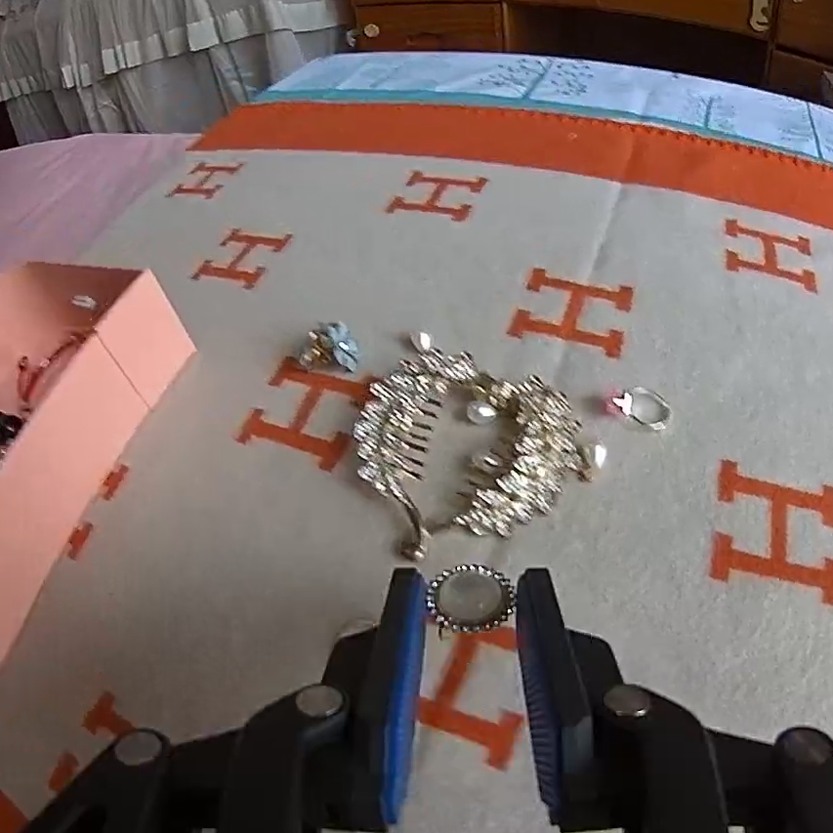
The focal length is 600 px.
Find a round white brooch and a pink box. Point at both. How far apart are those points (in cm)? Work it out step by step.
Round white brooch: pixel (470, 599), depth ≈ 11.7 cm
Pink box: pixel (97, 423), depth ≈ 20.2 cm
Offset across the image ≈ 15.0 cm
Depth offset = 20.2 − 11.7 = 8.5 cm
Total distance = √(offset across the image² + depth offset²) = √(15.0² + 8.5²) = 17.2 cm
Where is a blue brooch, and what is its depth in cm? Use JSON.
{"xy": [331, 347], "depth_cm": 22.5}
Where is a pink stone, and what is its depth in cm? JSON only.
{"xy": [639, 408], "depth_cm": 20.6}
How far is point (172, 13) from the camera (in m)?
1.017
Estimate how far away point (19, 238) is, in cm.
62.1
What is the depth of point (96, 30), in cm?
109.1
